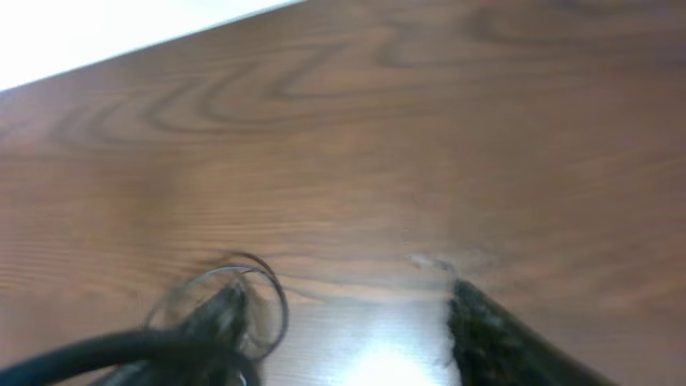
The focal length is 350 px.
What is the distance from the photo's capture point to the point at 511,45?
0.331m

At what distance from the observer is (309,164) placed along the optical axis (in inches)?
15.58

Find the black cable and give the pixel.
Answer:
(74, 355)

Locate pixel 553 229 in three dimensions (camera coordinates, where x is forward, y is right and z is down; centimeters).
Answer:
(31.0, 19.2, 3.5)

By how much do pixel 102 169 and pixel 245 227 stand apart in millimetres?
265

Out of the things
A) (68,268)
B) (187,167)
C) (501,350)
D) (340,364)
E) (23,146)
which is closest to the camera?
(501,350)

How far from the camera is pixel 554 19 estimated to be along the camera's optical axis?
1.048ft

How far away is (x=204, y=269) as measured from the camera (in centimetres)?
43.7

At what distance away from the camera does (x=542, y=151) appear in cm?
31.7

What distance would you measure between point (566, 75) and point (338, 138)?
22.5 centimetres

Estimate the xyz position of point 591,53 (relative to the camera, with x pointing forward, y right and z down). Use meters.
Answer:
(0.308, 0.225, -0.124)

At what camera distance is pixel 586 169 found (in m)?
0.304

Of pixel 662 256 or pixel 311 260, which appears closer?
pixel 662 256

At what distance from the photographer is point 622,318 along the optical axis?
0.290 m

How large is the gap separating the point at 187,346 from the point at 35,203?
2.219 feet

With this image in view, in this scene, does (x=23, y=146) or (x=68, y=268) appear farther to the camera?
(x=23, y=146)

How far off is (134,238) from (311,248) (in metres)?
0.270

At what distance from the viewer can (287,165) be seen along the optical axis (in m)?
0.405
